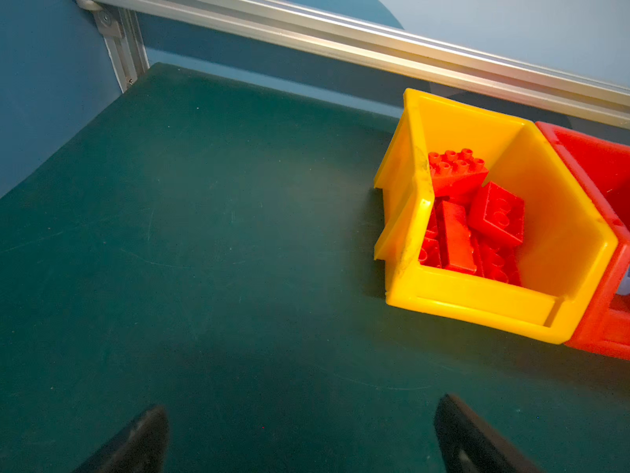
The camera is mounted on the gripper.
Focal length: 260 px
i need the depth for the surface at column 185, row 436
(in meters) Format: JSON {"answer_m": 0.131}
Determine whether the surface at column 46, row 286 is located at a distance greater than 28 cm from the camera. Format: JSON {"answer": false}
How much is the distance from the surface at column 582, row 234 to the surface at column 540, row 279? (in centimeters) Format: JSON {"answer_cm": 3.7}
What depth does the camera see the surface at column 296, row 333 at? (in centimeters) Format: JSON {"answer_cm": 17.6}
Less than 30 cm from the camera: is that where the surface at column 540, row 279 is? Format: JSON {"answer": true}
